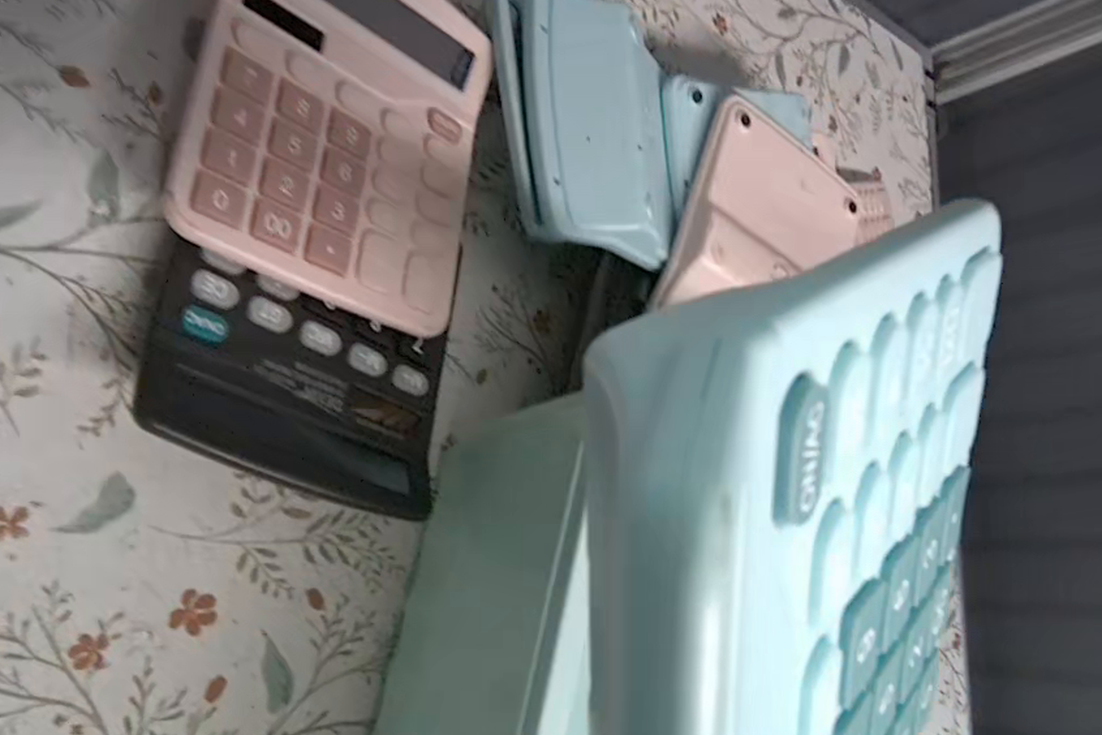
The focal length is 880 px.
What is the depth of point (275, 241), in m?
0.339
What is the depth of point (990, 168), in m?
0.880
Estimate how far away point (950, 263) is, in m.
0.145
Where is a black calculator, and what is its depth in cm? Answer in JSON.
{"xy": [278, 383], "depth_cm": 34.3}
